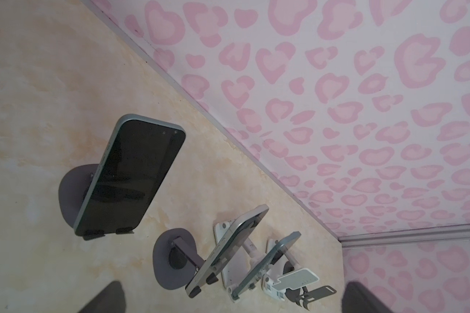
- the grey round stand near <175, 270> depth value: 378 millimetres.
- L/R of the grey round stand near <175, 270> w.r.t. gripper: Left.
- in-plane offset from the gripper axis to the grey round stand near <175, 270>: Left 91 millimetres / down 231 millimetres.
